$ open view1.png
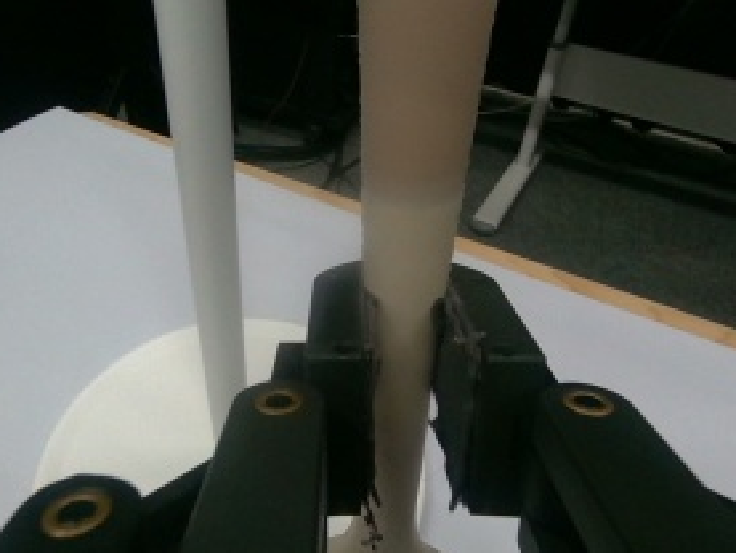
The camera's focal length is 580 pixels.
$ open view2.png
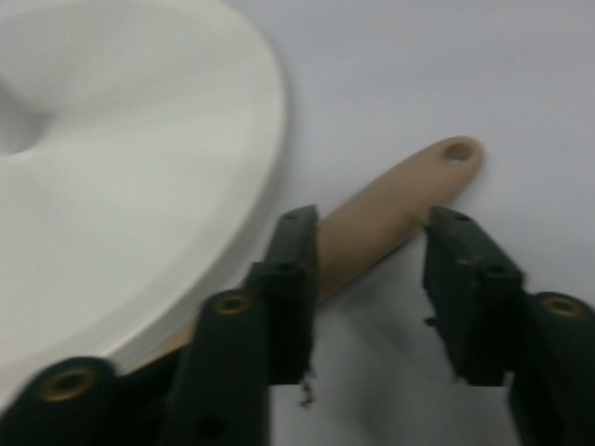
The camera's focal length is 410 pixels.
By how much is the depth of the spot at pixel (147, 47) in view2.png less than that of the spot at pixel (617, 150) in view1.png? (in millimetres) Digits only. 1756
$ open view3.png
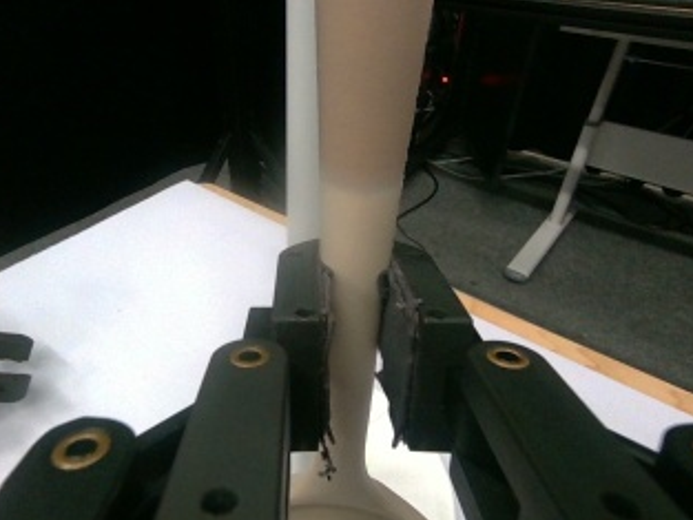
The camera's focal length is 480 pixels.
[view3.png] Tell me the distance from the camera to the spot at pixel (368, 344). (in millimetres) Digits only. 97
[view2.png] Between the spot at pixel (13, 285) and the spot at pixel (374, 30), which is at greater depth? spot at pixel (374, 30)
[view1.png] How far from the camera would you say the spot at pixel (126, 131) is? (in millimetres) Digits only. 588
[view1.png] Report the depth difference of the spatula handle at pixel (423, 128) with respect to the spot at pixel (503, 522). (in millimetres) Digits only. -240
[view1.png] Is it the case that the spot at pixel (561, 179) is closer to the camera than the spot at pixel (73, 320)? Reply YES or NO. NO
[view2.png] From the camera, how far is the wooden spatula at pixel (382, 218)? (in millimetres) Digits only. 115
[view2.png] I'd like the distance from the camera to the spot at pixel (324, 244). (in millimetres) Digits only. 106
